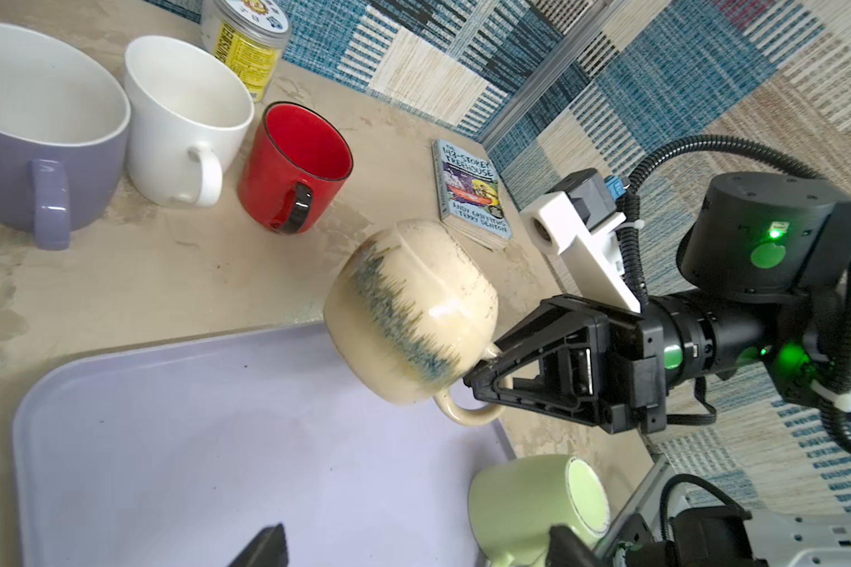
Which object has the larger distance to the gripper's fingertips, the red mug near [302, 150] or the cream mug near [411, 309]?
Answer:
red mug
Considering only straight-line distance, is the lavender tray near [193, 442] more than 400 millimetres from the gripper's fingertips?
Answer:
no
